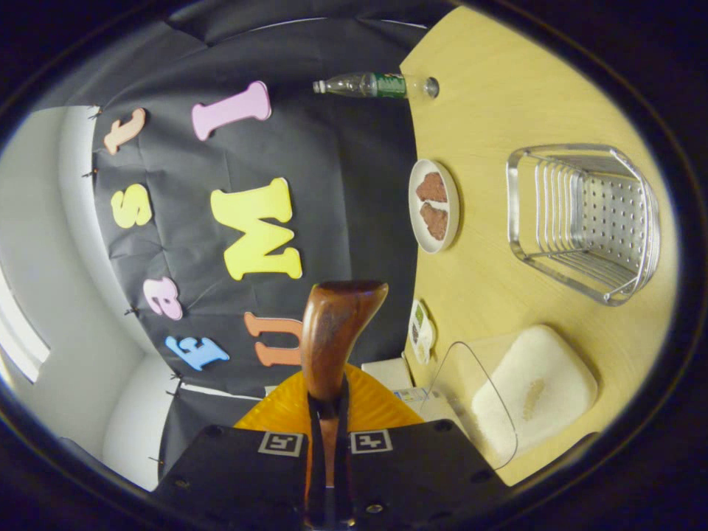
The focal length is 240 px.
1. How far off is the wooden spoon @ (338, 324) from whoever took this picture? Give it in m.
0.086
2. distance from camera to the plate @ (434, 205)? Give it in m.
0.483
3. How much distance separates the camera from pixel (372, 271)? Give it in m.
0.752
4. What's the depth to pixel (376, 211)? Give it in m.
0.680
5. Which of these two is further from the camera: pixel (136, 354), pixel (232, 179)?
pixel (136, 354)
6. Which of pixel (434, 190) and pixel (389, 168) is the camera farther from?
pixel (389, 168)
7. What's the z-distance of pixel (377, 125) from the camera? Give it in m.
0.575
